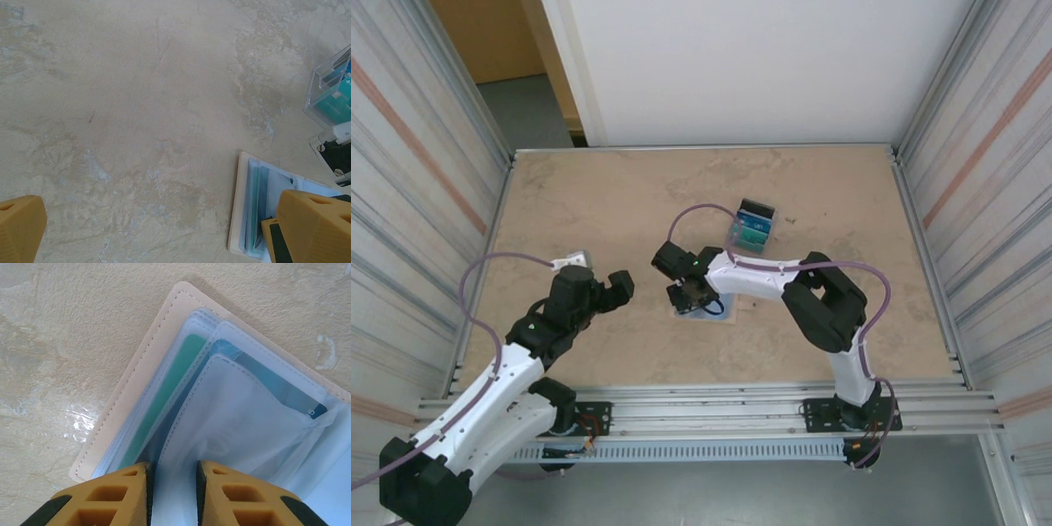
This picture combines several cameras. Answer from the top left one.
From the hand's current position, the card holder at (249, 197) is to the right.
The remaining forward travel before the fingers are even with the card holder at (249, 197) is 11.8 centimeters.
